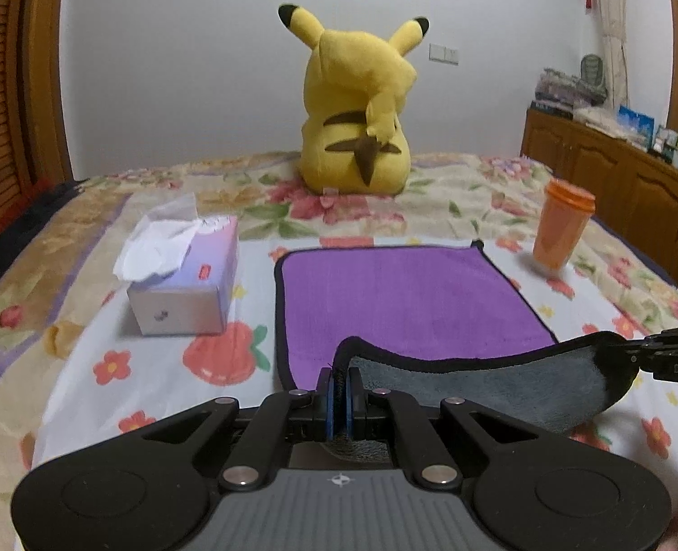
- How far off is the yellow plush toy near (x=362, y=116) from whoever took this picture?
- 609 mm
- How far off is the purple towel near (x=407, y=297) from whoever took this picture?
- 365 mm
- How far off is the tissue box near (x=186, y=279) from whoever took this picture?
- 279 mm
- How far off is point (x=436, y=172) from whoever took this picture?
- 857 mm
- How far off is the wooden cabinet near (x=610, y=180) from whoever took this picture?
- 1116 mm
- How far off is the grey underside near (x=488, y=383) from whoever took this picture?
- 211 mm
